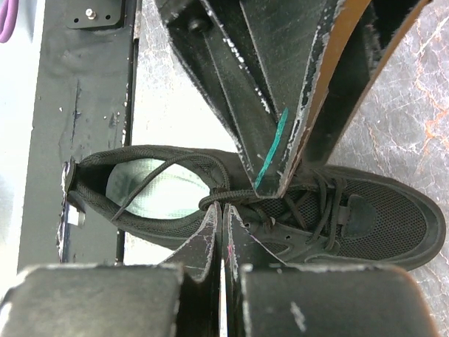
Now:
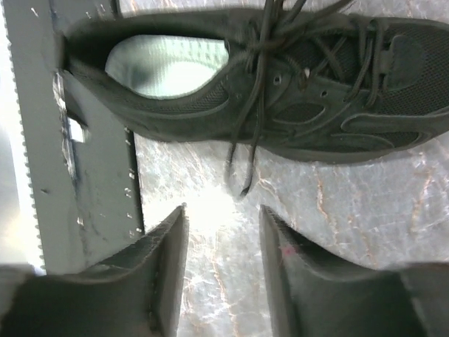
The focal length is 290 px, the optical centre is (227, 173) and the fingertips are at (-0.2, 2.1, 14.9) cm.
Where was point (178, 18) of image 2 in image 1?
[173, 155]
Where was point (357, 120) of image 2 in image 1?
[319, 258]
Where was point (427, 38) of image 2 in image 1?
[379, 198]
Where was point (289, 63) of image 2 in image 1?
[257, 213]
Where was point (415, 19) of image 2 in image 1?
[373, 175]
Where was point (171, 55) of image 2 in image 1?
[166, 173]
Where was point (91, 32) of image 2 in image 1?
[99, 162]
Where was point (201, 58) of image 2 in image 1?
[192, 179]
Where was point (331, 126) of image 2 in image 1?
[296, 260]
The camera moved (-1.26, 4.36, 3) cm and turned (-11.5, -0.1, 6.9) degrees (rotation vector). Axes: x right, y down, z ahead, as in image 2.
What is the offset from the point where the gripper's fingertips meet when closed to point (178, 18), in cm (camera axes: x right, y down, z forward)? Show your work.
Match in image 1: (173, 155)
Lens distortion: small
Without the rotation = (173, 155) rotated by (11.5, 0.1, -6.9) degrees = (166, 102)
Parallax in y = 102 - 18 = 84 px
Pixels from centre = 102 - 173 = -71 px
Depth = (focal length * move down - pixels from centre * move ahead) / parallax = (290 * 4.36 - (-71) * 3) / 84 = (1264.4 - (-213)) / 84 = 1477.4 / 84 = 17.6 cm
Right of the camera ≈ -3.0 cm
Down from the camera ≈ -9.6 cm
From the fingertips = (right, down, depth) - fingertips = (-3.0, -9.6, 17.6) - (-0.2, 2.1, 14.9) = (-2.8, -11.7, 2.7) cm
Between the fingers? no
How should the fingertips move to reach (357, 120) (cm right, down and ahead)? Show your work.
Match in image 1: (319, 258)
Lens distortion: small
Without the rotation = (319, 258) rotated by (11.5, 0.1, -6.9) degrees = (322, 187)
Parallax in y = 187 - 120 = 67 px
Pixels from centre = 187 - 173 = 14 px
Depth = (focal length * move down - pixels from centre * move ahead) / parallax = (290 * 4.36 - 14 * 3) / 67 = (1264.4 - 42) / 67 = 1222.4 / 67 = 18.2 cm
Right of the camera = (x - centre x) * depth / focal length = (357 - 227) * 18.2 / 290 = 8.2 cm
Down from the camera = (y - centre y) * depth / focal length = (120 - 173) * 18.2 / 290 = -3.3 cm
From the fingertips = (right, down, depth) - fingertips = (8.2, -3.3, 18.2) - (-0.2, 2.1, 14.9) = (8.4, -5.4, 3.3) cm
Between the fingers? no
